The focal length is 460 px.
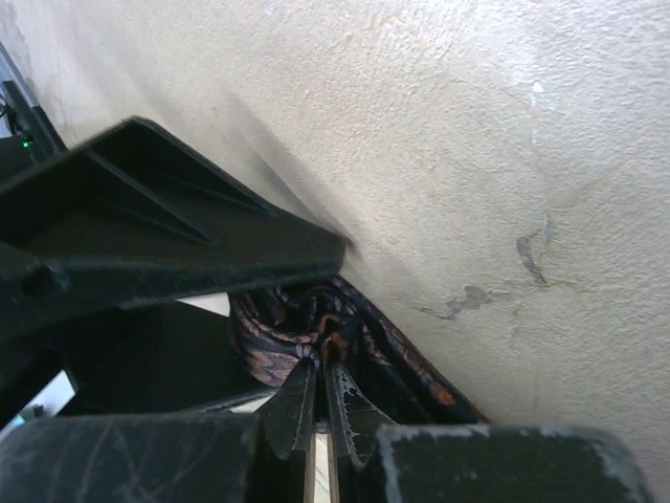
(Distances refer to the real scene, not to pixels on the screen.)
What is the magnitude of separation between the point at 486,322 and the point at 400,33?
7.2cm

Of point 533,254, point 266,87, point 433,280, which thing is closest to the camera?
point 533,254

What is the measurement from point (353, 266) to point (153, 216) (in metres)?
0.063

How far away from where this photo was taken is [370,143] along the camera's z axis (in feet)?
0.407

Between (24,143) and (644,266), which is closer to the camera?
(644,266)

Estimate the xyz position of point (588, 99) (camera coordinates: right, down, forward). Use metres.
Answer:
(0.044, -0.027, 0.080)

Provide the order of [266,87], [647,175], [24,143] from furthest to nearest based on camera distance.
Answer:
[24,143] → [266,87] → [647,175]

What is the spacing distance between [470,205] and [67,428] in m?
0.092

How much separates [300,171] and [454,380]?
0.268ft

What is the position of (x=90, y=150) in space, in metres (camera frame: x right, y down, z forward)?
(-0.070, -0.029, 0.129)

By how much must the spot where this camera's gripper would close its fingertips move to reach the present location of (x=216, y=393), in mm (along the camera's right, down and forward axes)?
(-39, 13, 16)

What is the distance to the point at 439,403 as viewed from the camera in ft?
0.439

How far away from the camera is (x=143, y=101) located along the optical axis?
0.235 m

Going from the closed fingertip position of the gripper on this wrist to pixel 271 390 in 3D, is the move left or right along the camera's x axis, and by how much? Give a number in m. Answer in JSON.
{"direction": "left", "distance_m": 0.018}

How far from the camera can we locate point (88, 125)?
331 millimetres

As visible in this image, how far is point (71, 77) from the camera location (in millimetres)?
322

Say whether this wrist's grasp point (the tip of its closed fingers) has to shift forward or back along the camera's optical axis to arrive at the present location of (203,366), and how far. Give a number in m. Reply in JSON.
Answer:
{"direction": "forward", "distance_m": 0.025}

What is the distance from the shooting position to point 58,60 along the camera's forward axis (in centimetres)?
33.5

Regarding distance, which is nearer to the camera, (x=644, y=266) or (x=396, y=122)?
(x=644, y=266)

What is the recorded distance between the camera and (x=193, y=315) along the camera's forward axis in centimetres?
18.9

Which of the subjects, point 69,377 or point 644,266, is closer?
point 644,266

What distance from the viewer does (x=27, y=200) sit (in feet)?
0.381

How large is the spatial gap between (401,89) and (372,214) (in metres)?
0.037

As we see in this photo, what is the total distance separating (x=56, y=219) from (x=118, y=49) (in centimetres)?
15.4

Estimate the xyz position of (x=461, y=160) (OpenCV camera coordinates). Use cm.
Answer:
(2.9, -2.1, 10.4)

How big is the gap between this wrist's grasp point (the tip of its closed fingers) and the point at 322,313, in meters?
0.018

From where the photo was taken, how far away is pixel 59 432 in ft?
0.110
